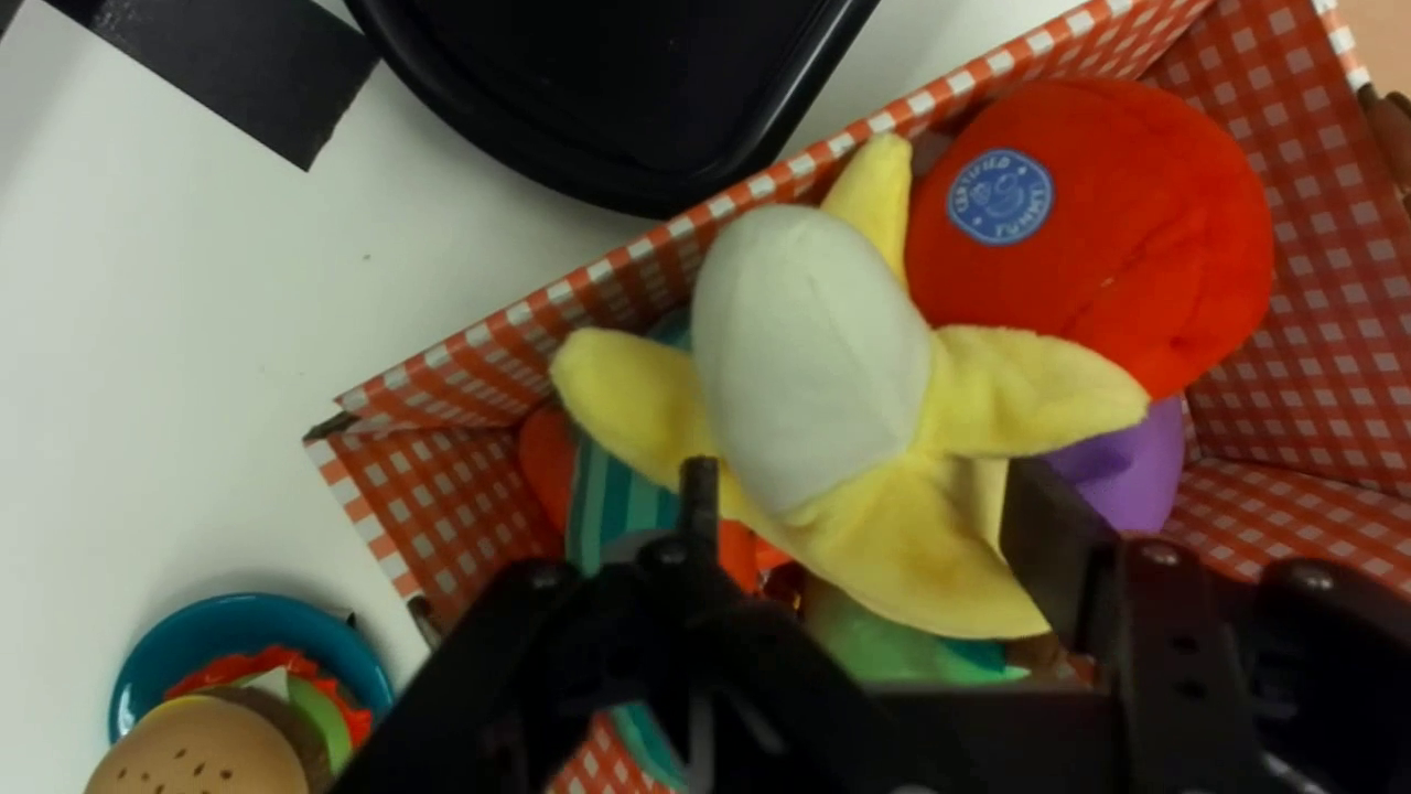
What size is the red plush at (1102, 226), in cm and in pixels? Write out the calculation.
Real size ≈ 7.4 cm
Opposite edges: (934, 169), (1269, 284)
Apparent size = sqrt((1269 - 934)^2 + (284 - 169)^2) = 354 px
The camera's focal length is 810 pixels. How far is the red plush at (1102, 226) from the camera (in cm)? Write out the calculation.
Distance = focal length * real size / apparent size = 810 * 7.4 / 354 = 16.9 cm
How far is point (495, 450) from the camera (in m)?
0.249
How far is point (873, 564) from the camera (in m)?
0.156
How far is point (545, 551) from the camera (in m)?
0.244
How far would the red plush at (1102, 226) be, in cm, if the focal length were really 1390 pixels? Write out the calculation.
Distance = focal length * real size / apparent size = 1390 * 7.4 / 354 = 29.1 cm
